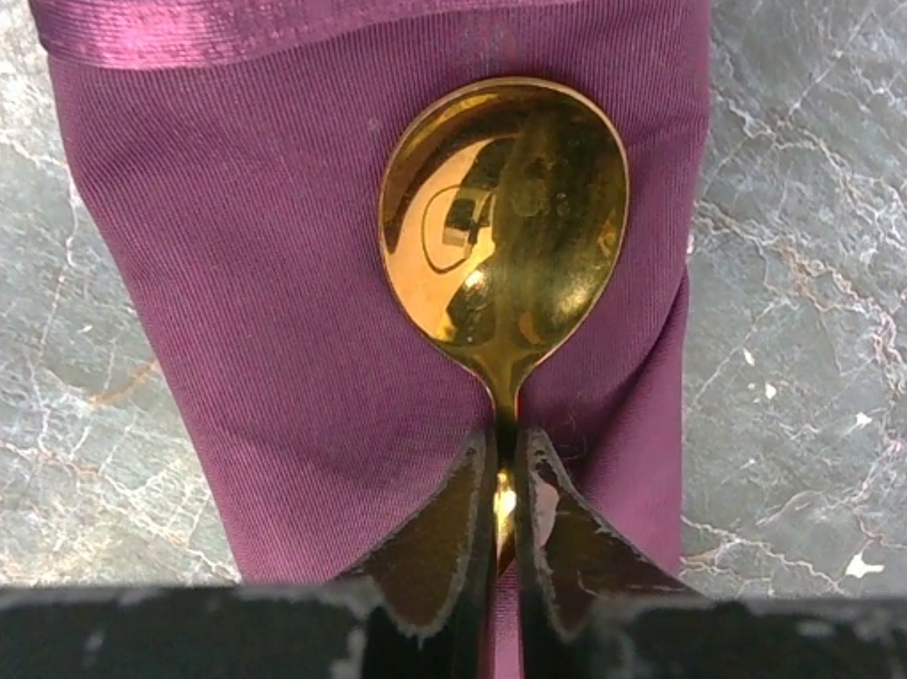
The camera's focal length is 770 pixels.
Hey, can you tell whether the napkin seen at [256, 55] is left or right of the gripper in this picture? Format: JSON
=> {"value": "left"}
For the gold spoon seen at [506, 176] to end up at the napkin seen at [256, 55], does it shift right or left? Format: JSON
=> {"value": "left"}
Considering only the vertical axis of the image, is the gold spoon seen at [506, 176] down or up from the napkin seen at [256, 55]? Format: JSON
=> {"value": "down"}
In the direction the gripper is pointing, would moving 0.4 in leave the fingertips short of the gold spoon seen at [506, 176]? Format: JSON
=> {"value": true}
